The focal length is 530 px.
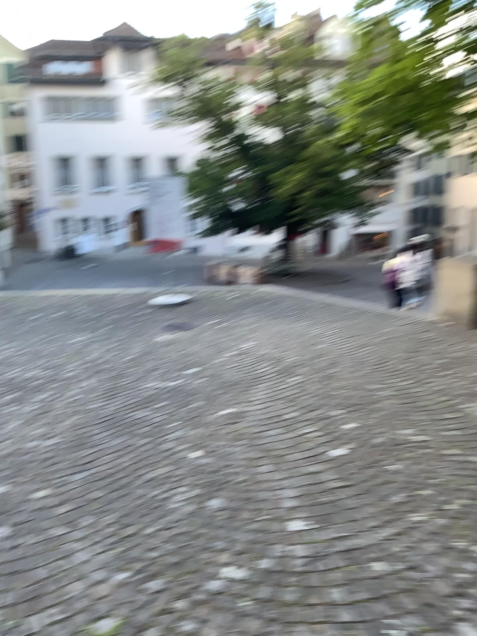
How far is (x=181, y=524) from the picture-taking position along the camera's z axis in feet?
7.81

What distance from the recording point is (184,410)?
401 cm

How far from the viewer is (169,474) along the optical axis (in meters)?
2.92

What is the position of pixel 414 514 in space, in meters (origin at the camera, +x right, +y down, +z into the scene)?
(0.81, 0.93, 2.41)

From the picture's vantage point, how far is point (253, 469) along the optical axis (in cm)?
295

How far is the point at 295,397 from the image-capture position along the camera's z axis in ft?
13.9

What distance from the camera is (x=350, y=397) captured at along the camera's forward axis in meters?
4.19

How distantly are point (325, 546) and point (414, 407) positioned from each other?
2016mm

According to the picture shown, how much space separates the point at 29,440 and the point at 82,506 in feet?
3.69

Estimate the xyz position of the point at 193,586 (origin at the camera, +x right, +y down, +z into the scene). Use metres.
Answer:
(-0.16, 1.01, 1.93)

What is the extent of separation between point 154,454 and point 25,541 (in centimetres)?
101

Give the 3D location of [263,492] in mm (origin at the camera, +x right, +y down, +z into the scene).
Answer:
(131, 917, 2670)

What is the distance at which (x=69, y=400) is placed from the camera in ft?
14.3

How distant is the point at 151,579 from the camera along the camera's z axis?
6.52 feet

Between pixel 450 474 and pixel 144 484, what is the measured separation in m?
1.63

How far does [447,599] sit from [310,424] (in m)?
1.81

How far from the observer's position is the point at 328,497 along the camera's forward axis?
2600mm
